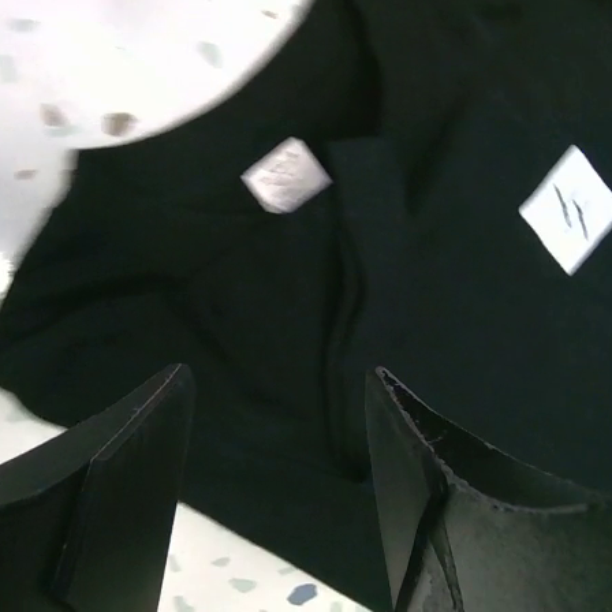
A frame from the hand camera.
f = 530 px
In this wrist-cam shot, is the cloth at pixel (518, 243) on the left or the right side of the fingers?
right
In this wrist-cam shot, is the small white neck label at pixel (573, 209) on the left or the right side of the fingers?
right
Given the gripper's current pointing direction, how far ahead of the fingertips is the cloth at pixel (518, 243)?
12.1 centimetres
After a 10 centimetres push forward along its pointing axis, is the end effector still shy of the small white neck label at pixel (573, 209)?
yes
